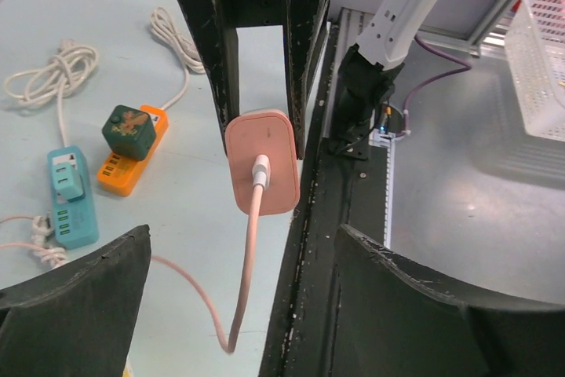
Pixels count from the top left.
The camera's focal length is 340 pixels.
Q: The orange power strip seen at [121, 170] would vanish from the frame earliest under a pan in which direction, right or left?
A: Right.
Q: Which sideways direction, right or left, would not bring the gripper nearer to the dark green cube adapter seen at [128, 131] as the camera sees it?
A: Right.
